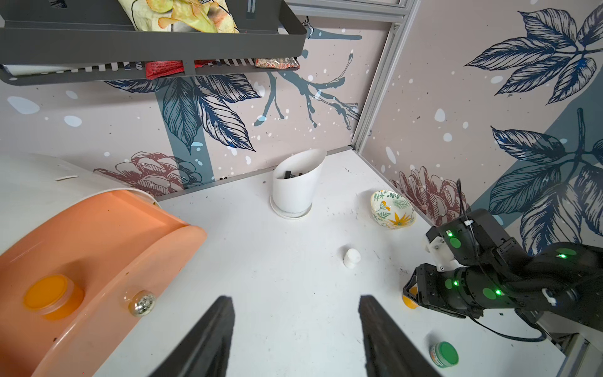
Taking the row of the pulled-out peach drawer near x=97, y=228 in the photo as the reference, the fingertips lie below it.
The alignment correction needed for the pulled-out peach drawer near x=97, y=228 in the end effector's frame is 27.2 cm left and 9.2 cm down.
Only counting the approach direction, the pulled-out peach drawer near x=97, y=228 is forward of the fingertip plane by 16.9 cm.
